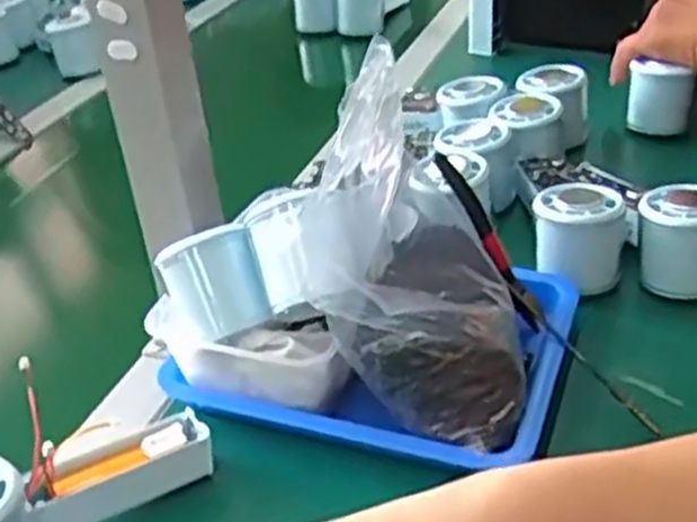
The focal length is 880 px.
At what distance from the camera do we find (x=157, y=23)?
0.469 m

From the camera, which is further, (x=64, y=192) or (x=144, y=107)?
(x=64, y=192)

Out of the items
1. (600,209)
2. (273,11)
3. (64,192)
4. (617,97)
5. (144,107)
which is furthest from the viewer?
(273,11)

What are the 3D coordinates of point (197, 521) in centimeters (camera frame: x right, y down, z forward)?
(-7.8, 13.5, 45.5)

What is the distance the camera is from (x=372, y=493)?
1.527 feet

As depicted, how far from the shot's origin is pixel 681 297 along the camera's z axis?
21.91 inches

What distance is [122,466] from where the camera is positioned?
437mm

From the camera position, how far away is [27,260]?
115.0 centimetres

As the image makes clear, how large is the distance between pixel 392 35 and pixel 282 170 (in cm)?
51.5

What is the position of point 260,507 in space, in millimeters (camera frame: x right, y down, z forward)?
(-46, 131, 465)

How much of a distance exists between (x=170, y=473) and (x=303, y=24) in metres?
0.714

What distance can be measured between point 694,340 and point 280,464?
0.857ft

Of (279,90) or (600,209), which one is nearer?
(600,209)

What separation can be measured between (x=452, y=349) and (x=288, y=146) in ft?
3.685

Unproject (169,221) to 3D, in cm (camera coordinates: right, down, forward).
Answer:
(-10.7, -2.4, 52.6)

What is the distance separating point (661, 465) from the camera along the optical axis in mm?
347

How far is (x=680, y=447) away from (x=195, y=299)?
0.826 ft

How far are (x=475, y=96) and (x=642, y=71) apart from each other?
0.142 meters

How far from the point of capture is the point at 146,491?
44.9 cm

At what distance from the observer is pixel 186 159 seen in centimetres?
51.2

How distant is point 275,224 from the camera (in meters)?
0.453

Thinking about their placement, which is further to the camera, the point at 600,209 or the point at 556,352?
the point at 600,209

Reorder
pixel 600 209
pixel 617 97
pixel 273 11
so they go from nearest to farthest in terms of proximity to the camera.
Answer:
1. pixel 600 209
2. pixel 617 97
3. pixel 273 11
